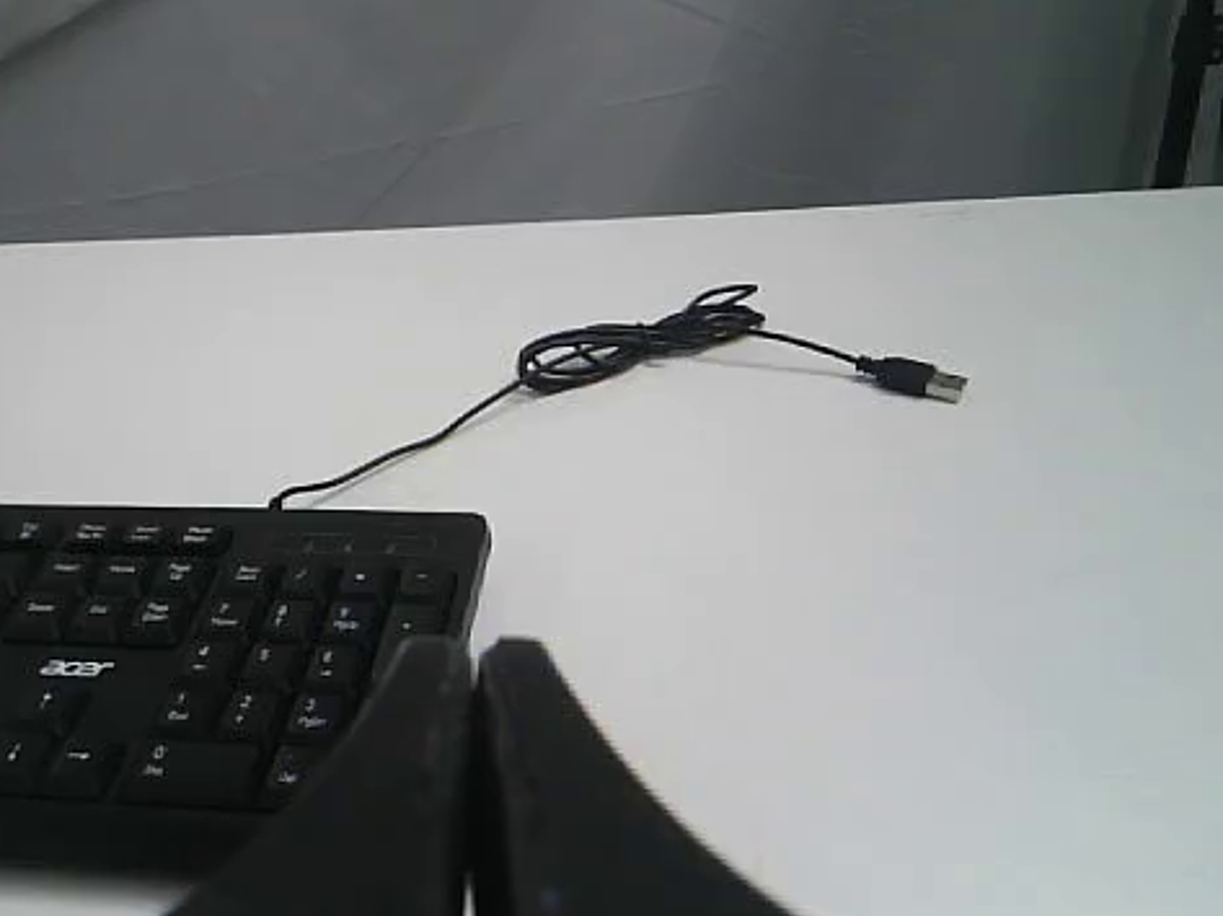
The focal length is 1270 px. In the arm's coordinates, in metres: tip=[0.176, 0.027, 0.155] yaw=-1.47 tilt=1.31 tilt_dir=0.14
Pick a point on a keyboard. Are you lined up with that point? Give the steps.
Keyboard: pixel (42, 650)
Going straight down, the gripper lands: below the image
Offset right in the image ~ -0.145 m
Offset up in the image ~ 0.203 m
Image right, in the arm's axes = (cos(yaw), sin(yaw)) = (cos(-1.47), sin(-1.47)) = (0.101, -0.995)
Image up, in the arm's axes = (-sin(yaw), cos(yaw)) = (0.995, 0.101)
Move = offset right * image right + offset up * image up = -0.145 * (0.101, -0.995) + 0.203 * (0.995, 0.101) = (0.187, 0.165) m
New position = tip + move = (0.176, 0.027) + (0.187, 0.165) = (0.363, 0.192) m
Distance to move = sqrt(0.187**2 + 0.165**2) = 0.249 m
Lined up (within 0.02 m)? 0.249 >= 0.02, so no
